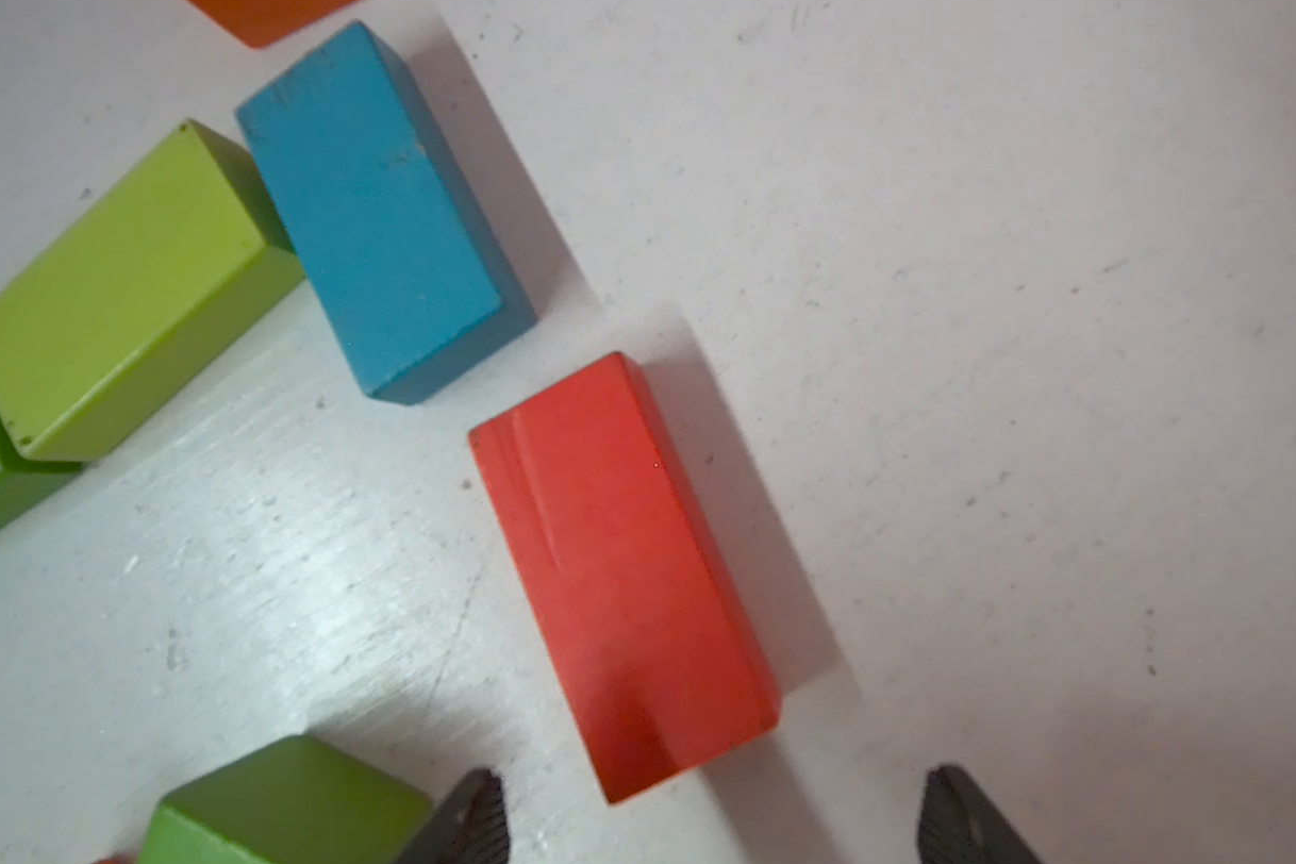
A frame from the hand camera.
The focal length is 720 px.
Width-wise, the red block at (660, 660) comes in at 3.1 centimetres.
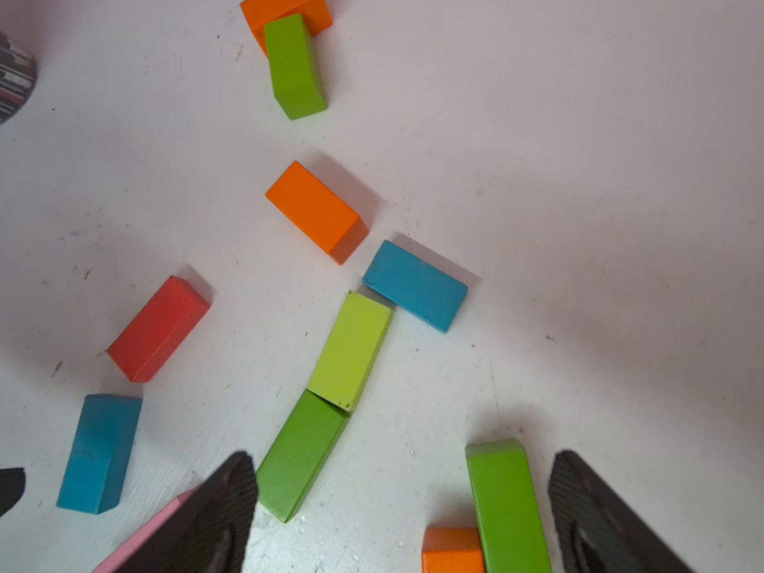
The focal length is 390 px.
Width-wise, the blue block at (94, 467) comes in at 3.3 centimetres.
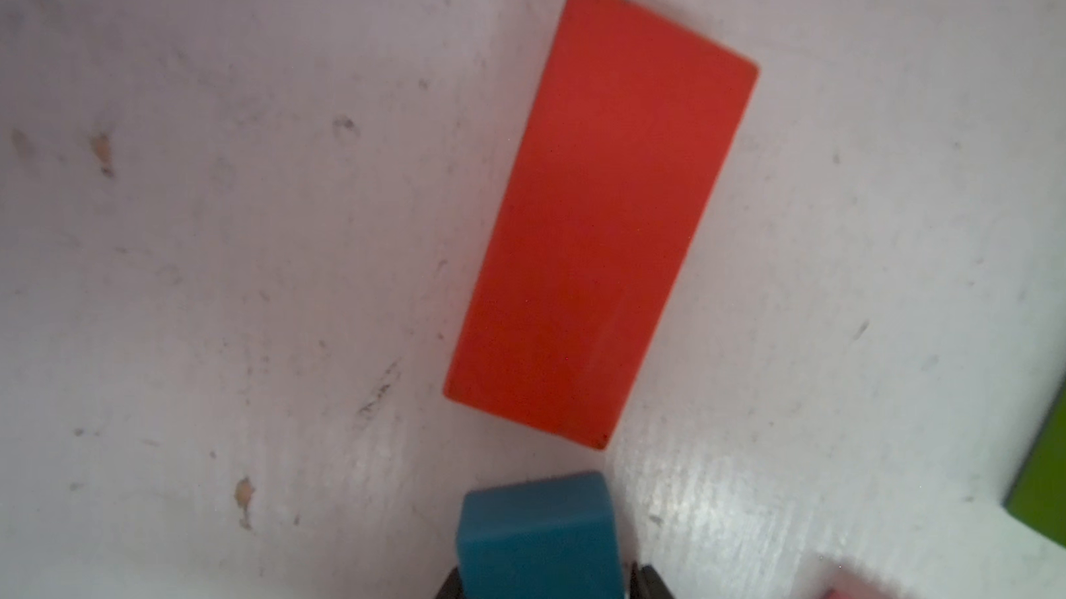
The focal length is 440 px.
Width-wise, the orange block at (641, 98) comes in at 2.9 centimetres.
